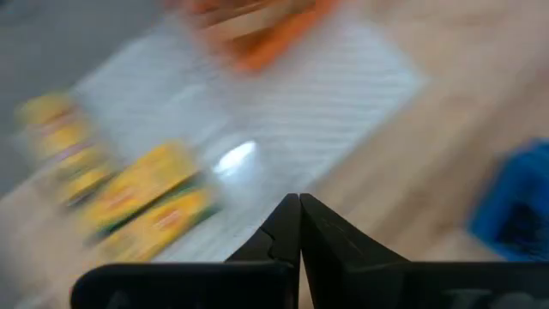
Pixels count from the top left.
please estimate depth for the spot at pixel (268, 255)
In meters, please. Use a full sentence. Judging by eye, the spot at pixel (268, 255) is 0.060 metres from the camera.
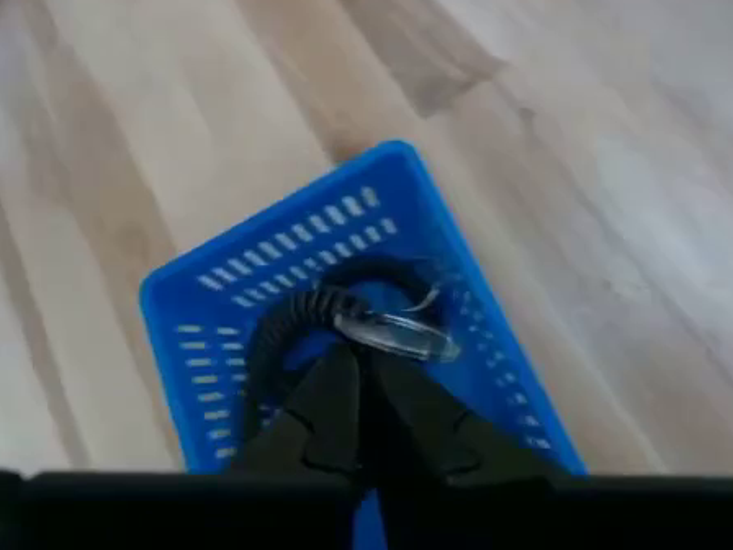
please estimate depth for the spot at pixel (462, 25)
In meters, please. Use a full sentence. Judging by eye, the spot at pixel (462, 25) is 0.242 metres from the camera.
